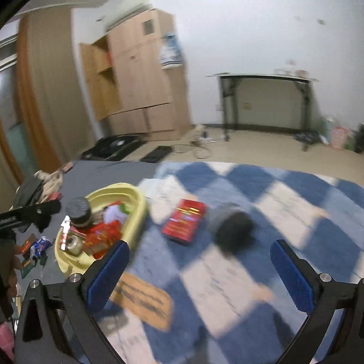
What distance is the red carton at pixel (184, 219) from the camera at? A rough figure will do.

14 inches

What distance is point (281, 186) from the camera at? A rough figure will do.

15 inches

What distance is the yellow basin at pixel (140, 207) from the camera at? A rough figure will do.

16 inches

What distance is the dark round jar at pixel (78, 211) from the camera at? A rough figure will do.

14 inches

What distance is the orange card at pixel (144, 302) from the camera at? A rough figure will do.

10 inches

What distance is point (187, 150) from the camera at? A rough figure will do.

69 inches

